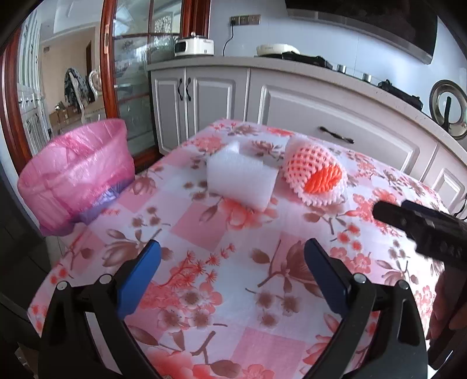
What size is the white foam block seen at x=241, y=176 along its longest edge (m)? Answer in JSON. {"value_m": 0.086}
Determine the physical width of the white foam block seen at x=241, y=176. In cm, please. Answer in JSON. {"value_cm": 5.9}
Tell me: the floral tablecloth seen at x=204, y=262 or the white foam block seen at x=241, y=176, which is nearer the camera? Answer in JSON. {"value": "floral tablecloth"}
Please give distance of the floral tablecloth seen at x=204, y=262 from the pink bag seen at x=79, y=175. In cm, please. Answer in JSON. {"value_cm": 18.1}
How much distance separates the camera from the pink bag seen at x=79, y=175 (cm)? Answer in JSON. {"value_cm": 15.7}
